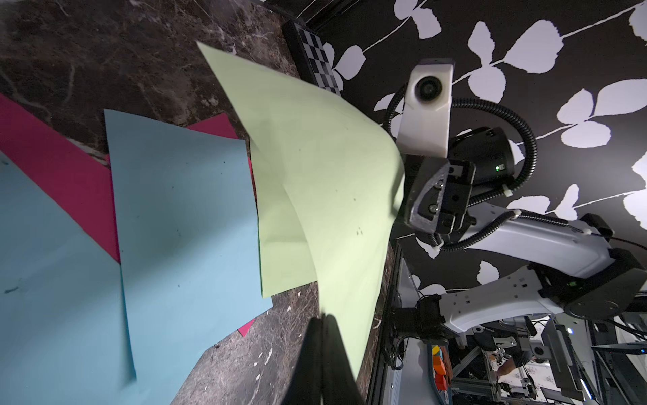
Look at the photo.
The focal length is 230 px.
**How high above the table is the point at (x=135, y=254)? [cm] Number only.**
0.0

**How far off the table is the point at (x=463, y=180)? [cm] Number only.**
23.9

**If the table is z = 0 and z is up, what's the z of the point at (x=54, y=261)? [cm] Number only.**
0.0

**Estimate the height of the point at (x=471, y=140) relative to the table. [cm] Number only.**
25.8

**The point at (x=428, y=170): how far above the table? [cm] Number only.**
21.6

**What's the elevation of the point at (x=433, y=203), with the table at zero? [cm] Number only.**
21.3

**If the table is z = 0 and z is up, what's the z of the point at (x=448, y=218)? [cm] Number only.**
21.9

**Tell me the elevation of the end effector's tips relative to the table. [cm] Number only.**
17.2

